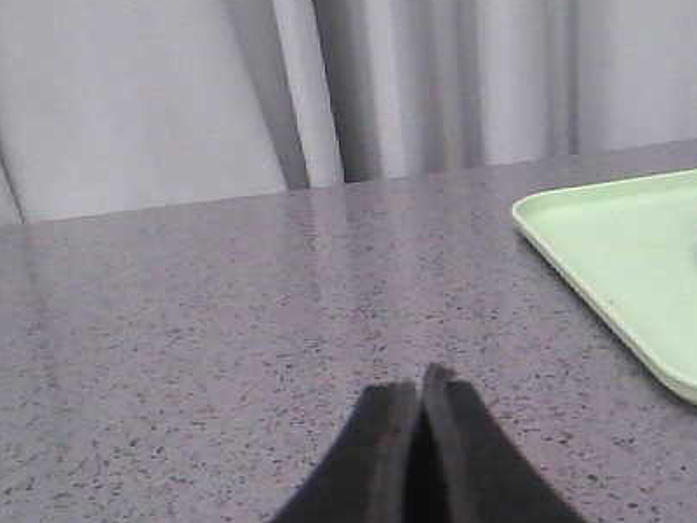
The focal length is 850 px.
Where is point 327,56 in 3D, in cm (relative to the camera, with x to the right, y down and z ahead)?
(-1.5, -15.3, 63.4)

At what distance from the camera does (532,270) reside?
44.3 cm

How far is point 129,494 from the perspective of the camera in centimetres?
30.1

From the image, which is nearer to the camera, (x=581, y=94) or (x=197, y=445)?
(x=197, y=445)

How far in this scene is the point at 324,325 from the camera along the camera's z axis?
0.41 meters

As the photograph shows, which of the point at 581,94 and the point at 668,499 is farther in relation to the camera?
the point at 581,94

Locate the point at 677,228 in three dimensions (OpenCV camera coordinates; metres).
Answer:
(0.184, -0.018, 0.466)

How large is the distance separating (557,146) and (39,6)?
1.274ft

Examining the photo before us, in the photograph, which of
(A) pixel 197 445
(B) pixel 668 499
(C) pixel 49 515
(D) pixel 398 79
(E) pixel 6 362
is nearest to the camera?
(B) pixel 668 499

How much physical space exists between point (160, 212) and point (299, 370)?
0.31m

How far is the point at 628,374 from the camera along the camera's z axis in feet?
1.07

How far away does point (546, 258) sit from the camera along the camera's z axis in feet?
1.43

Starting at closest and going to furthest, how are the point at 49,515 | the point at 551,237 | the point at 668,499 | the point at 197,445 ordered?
the point at 668,499
the point at 49,515
the point at 197,445
the point at 551,237

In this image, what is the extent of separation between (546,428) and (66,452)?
0.18 meters

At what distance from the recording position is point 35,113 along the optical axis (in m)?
0.63

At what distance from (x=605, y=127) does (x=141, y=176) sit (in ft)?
1.17

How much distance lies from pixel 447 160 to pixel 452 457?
0.59 m

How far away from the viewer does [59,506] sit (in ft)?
0.99

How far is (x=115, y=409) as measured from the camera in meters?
0.36

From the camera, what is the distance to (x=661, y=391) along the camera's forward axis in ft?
1.02

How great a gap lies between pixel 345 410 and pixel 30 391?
5.85 inches

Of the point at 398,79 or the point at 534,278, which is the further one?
the point at 398,79

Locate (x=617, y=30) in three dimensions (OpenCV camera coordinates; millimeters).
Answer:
(202, -173, 623)
